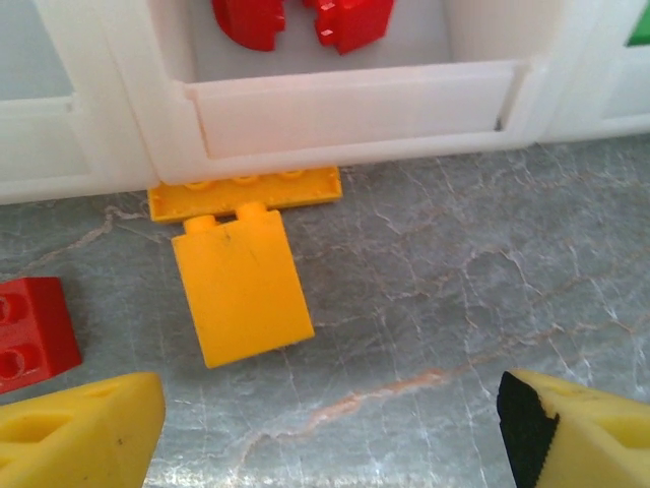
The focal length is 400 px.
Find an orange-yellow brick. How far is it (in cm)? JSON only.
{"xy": [242, 290], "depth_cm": 11.4}
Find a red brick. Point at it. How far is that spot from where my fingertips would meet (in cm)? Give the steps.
Where the fingertips would meet: pixel (325, 392), depth ≈ 9.4 cm
Red brick: pixel (30, 333), depth ≈ 11.8 cm
Ahead = object depth − fingertip depth = 11.8 − 9.4 = 2.4 cm
Right of the fingertips ≈ -8.8 cm
Down from the fingertips ≈ -0.8 cm
Distance = √(ahead² + right² + down²) = √(2.4² + (-8.8)² + (-0.8)²) = 9.2 cm
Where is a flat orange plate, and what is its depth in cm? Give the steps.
Position in the image: (244, 191)
Opposite edges: (149, 204), (341, 185)
Size in the image = √((341 − 149)² + (204 − 185)²) = 193 px
Physical size ≈ 6.4 cm
Depth = focal length × physical size / size in the image = 400 × 6.4 / 193 = 13.3 cm
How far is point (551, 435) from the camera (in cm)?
7.1
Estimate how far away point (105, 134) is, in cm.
10.4
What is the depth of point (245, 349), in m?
0.113
